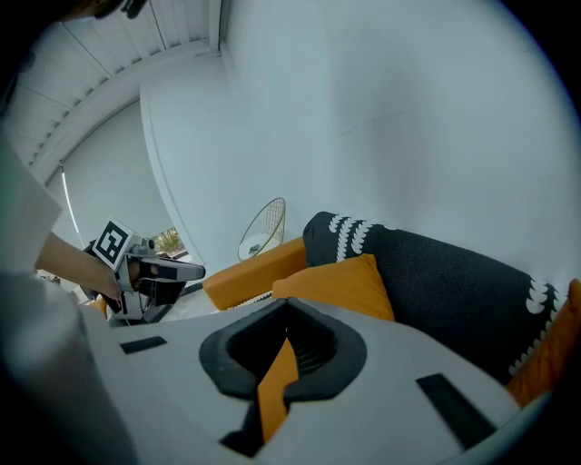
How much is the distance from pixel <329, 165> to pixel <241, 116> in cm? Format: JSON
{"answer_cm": 122.9}
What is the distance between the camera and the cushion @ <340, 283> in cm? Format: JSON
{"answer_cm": 31.6}
